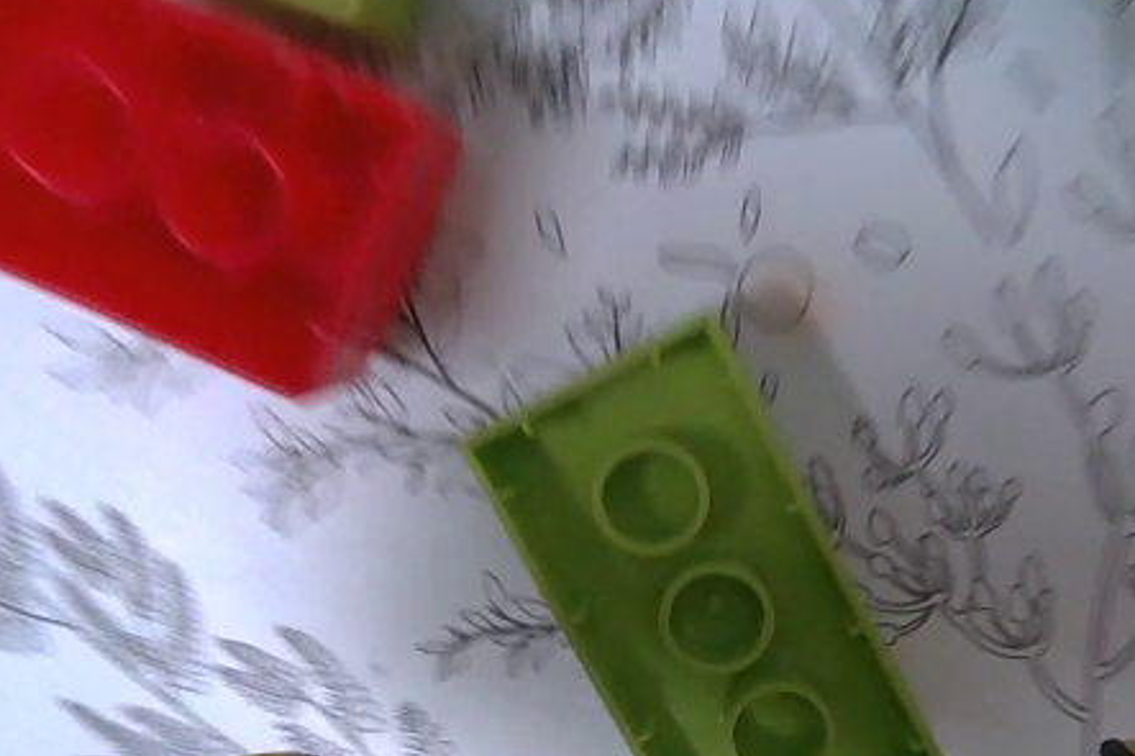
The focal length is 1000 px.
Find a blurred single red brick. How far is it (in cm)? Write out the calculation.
Position in the image: (157, 147)
Edge pixels: (92, 309), (222, 13)
Apparent span = √((222 - 92)² + (309 - 13)²) = 323 px
Real span ≈ 3.1 cm
Depth = focal length × real span / apparent span = 1000 × 3.1 / 323 = 9.6 cm
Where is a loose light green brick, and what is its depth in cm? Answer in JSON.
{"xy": [708, 608], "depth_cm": 11.7}
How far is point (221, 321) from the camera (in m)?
0.099
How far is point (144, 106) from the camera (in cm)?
9.7
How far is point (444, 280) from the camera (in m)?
0.120
